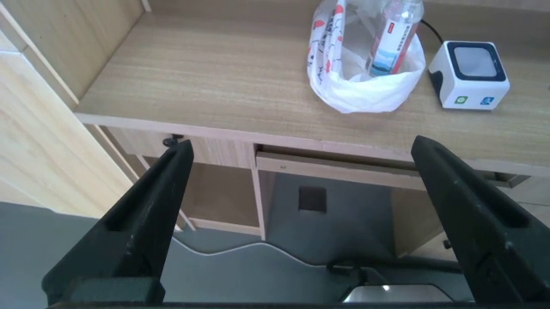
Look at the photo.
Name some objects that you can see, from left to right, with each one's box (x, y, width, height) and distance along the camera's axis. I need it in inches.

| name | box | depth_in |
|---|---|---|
| white plastic bag | [308, 0, 118, 113] | 19.7 |
| clear plastic bottle | [366, 0, 59, 77] | 15.9 |
| white cube device | [429, 41, 81, 69] | 18.7 |

